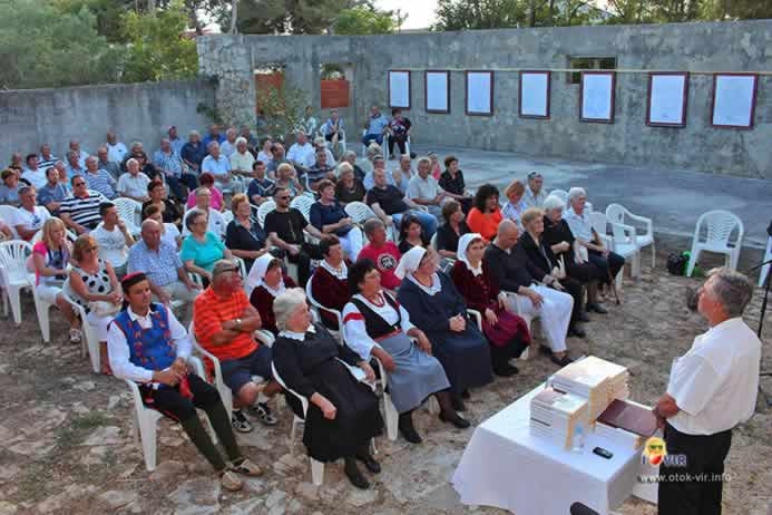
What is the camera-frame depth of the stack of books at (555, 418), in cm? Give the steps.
Opposite edges: (558, 391), (559, 447)
Actual size across the view ≈ 26.4 cm
Size in the image = sqrt((559 - 558)^2 + (447 - 391)^2) = 56 px
Focal length ≈ 720 px
Distance from the camera = focal length * actual size / size in the image = 720 * 26.4 / 56 = 339.4 cm
